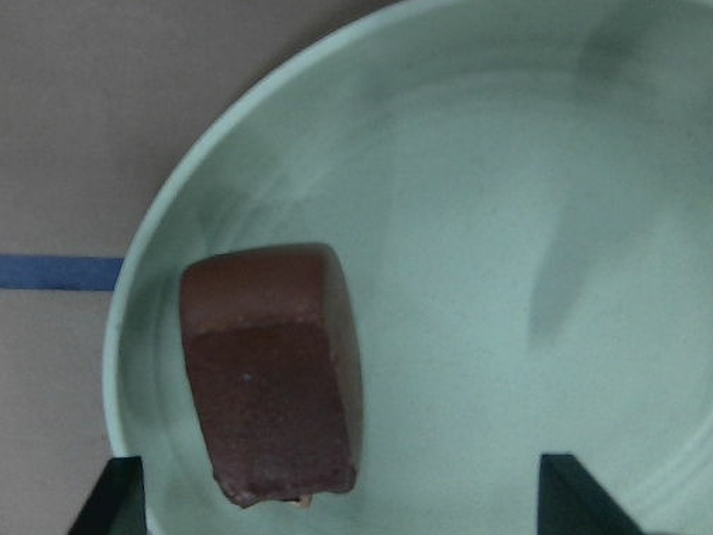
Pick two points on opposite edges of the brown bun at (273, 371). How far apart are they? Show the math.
Real span: about 5.7 cm
Edges: (256, 249), (292, 501)
Apparent span = sqrt((292 - 256)^2 + (501 - 249)^2) = 255 px
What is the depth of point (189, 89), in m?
0.15
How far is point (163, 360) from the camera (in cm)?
16.0
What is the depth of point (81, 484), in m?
0.20
